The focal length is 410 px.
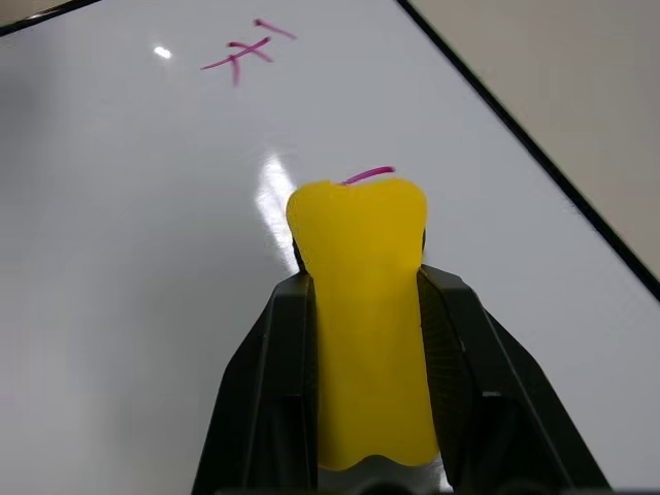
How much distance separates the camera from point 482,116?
0.480 ft

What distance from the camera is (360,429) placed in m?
0.083

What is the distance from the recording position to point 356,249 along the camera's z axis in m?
0.096

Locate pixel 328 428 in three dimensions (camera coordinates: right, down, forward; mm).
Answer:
(1, 38, 84)

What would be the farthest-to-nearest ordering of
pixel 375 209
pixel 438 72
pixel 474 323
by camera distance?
1. pixel 438 72
2. pixel 375 209
3. pixel 474 323

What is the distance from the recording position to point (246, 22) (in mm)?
168

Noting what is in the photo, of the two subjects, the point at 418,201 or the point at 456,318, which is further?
the point at 418,201

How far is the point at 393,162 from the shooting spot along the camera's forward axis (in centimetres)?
13.9

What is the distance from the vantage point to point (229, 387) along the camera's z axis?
0.210 feet

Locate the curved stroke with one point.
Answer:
(366, 175)

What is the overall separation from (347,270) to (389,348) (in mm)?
20

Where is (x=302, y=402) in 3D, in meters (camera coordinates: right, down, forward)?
(-0.003, 0.023, 0.061)

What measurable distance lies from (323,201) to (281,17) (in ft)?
0.365

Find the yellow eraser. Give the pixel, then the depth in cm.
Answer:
(363, 310), 9.0 cm

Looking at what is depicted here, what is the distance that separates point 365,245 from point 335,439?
4.2 cm

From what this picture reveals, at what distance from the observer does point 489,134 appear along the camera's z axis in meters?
0.143

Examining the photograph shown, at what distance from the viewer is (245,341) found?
0.239 ft

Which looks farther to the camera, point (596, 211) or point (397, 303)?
point (596, 211)
